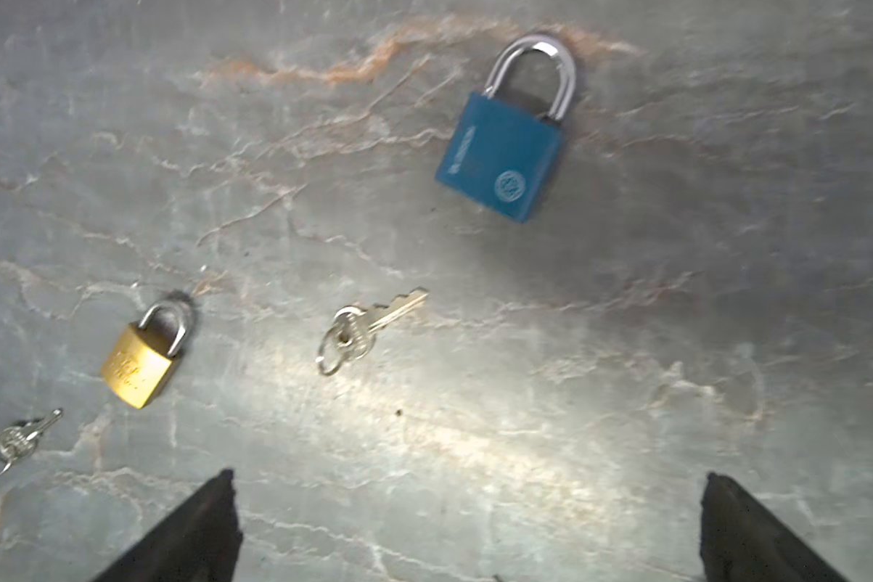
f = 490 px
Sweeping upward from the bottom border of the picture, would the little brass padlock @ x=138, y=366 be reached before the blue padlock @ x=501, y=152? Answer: yes
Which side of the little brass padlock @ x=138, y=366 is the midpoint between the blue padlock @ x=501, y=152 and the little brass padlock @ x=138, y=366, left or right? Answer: right
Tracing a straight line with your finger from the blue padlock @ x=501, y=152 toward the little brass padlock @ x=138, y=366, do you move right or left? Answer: left
